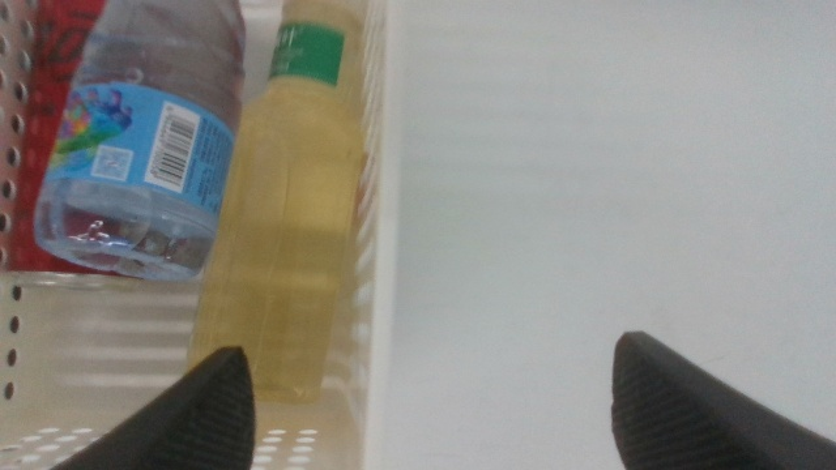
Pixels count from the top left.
Fingertips to the yellow-liquid bottle at 281,222, what's the distance?
147 millimeters
